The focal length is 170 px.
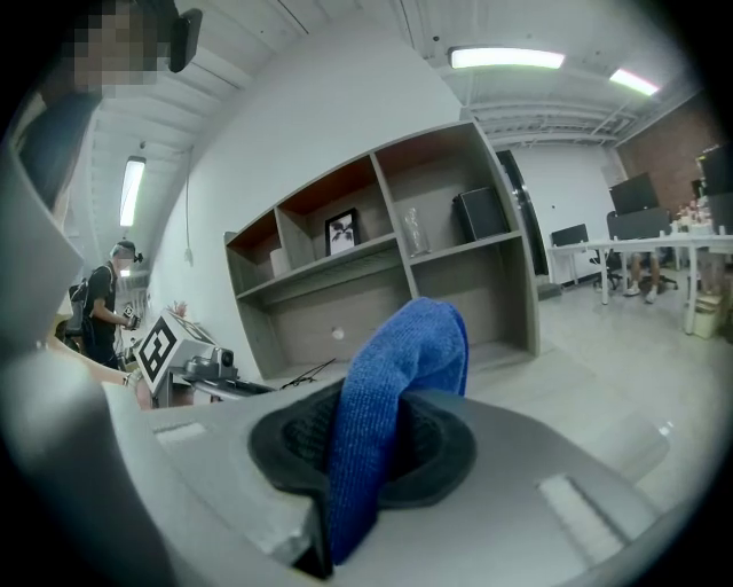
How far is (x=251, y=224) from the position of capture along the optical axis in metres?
0.489

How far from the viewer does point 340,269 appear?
1.761ft

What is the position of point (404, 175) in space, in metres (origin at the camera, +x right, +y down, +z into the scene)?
(0.109, -0.345, 0.447)

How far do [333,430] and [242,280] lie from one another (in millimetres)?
727

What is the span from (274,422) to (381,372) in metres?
0.049

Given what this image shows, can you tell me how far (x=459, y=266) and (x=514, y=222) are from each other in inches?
7.26

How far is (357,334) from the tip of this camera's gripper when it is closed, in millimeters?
476

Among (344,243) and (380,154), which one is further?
(344,243)

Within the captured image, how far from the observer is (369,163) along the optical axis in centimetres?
37.6

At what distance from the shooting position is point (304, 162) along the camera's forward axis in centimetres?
58.9

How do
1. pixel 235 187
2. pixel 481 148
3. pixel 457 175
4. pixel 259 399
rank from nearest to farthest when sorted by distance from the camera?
pixel 259 399 → pixel 481 148 → pixel 457 175 → pixel 235 187

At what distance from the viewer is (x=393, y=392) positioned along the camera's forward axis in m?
0.073

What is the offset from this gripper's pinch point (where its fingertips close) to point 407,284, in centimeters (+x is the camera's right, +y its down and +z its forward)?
(12.2, -7.6, 39.2)

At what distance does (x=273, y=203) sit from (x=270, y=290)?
1.288 feet

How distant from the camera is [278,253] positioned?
50.7cm

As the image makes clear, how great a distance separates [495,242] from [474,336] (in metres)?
0.280

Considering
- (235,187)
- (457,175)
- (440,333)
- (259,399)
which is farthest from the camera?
(235,187)

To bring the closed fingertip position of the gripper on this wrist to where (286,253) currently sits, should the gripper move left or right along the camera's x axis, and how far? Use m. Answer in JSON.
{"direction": "left", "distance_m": 0.222}

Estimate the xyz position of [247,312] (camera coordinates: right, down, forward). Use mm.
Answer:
(-472, 78, 597)

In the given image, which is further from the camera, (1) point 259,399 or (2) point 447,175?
(2) point 447,175

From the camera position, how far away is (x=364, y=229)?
20.09 inches

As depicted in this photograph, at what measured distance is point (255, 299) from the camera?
0.647 meters

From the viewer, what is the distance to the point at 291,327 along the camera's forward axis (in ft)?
2.179

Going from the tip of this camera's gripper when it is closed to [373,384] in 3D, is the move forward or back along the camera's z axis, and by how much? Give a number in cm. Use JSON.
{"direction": "back", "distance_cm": 3.7}

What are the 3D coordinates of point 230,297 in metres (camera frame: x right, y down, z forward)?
(-0.813, 0.029, 0.865)

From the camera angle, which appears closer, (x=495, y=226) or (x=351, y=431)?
(x=351, y=431)

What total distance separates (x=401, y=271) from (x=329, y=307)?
0.916 ft
